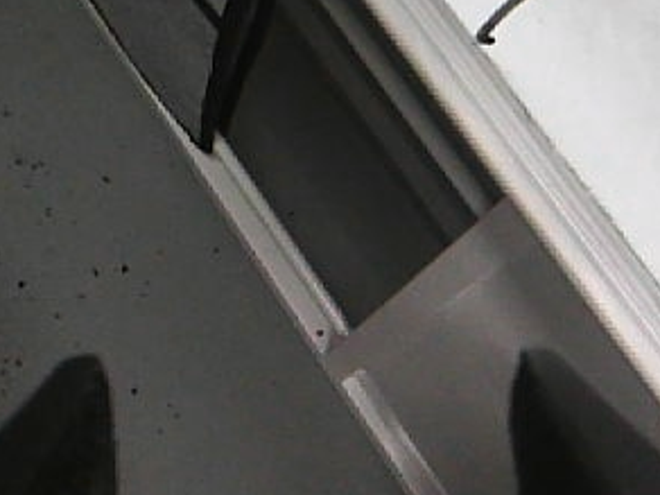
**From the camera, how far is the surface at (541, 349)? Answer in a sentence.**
The surface at (541, 349) sits about 467 mm away.

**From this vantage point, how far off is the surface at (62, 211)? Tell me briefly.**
Somewhere near 1152 mm.

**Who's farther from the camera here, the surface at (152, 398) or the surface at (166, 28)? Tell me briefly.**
Farther: the surface at (152, 398)

